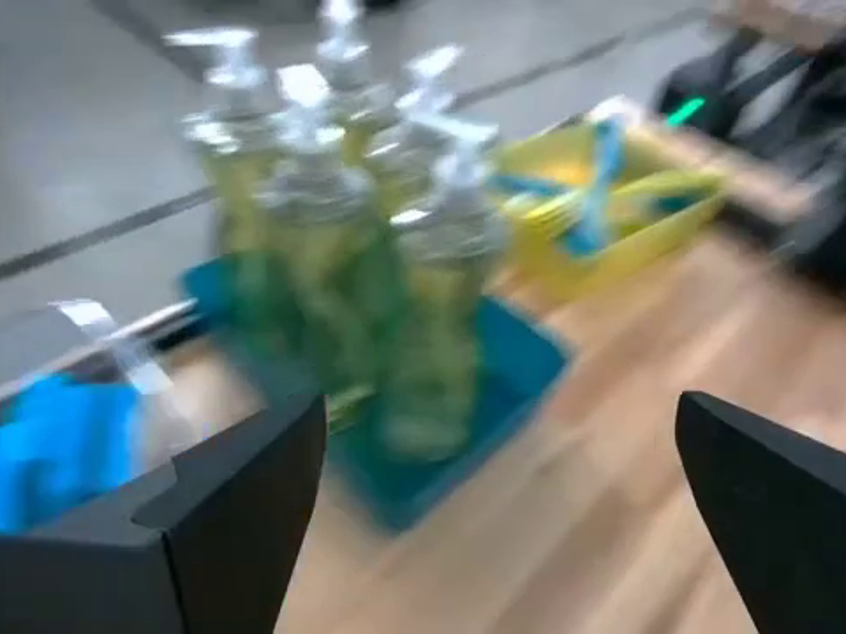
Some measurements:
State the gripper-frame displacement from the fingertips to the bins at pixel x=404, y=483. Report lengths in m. 0.051 to the left / 0.195 down / 0.251 forward
